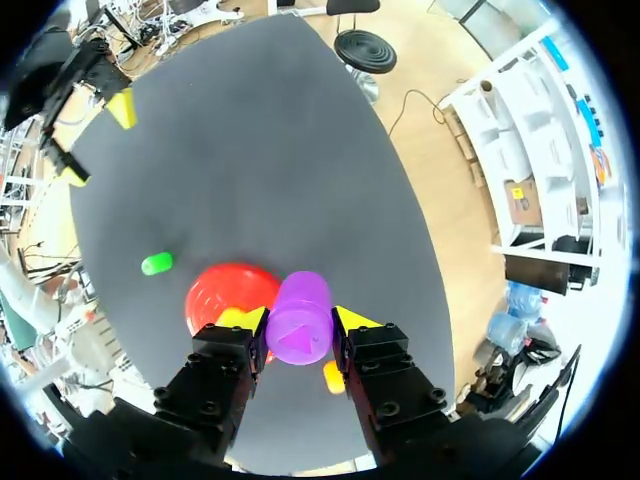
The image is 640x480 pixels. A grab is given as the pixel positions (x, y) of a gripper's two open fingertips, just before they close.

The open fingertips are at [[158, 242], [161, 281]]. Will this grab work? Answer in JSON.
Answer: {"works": true}

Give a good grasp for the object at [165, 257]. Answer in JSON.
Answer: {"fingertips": [[156, 248], [164, 277]]}

